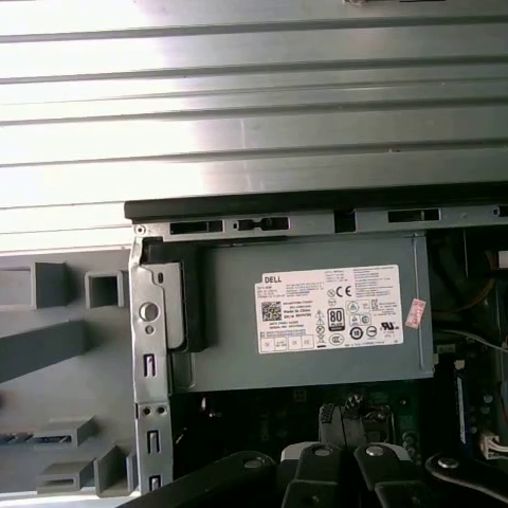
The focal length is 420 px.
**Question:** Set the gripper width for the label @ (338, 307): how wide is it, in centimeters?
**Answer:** About 4.2 centimeters

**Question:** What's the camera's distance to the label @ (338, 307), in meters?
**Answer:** About 0.224 meters

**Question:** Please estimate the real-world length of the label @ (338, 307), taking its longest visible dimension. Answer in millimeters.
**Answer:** About 77 millimeters

